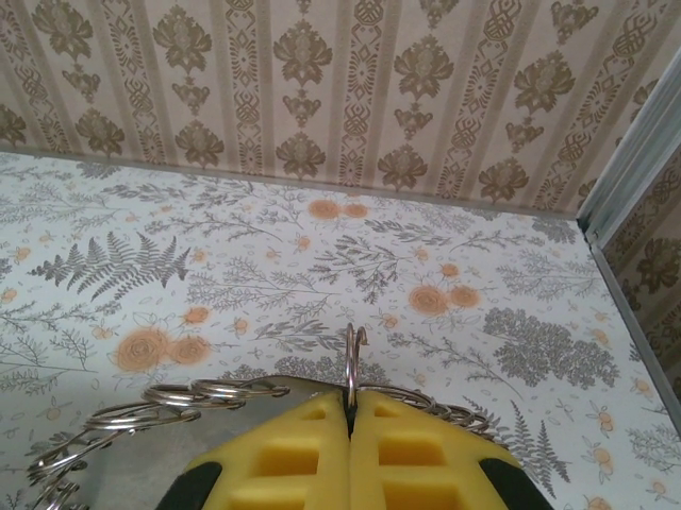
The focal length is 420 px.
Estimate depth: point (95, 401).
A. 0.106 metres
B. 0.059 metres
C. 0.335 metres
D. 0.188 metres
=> C.
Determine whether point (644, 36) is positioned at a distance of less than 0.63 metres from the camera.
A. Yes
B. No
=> A.
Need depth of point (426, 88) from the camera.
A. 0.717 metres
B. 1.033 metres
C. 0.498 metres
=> C.
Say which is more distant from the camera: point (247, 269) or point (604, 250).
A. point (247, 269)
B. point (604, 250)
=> B.
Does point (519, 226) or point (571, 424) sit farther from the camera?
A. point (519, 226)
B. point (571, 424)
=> A.
